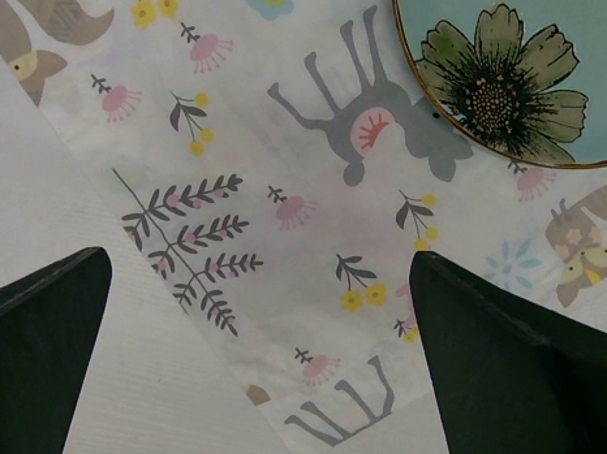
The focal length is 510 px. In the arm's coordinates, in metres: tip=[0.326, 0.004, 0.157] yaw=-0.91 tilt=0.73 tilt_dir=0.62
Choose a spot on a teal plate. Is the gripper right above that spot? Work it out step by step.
Teal plate: pixel (549, 8)
Spot straight below the gripper: (261, 192)
Offset right in the picture ≈ 0.151 m
Offset up in the picture ≈ 0.099 m
Picture right, in the arm's axes = (cos(yaw), sin(yaw)) = (cos(-0.91), sin(-0.91)) = (0.614, -0.790)
Picture up, in the arm's axes = (-sin(yaw), cos(yaw)) = (0.790, 0.614)
Move = offset right * picture right + offset up * picture up = 0.151 * (0.614, -0.790) + 0.099 * (0.790, 0.614) = (0.171, -0.059) m
New position = tip + move = (0.326, 0.004) + (0.171, -0.059) = (0.497, -0.055) m
Length of the move = sqrt(0.171^2 + (-0.059)^2) = 0.181 m
Lined up (within 0.02 m)? 0.181 >= 0.02, so no
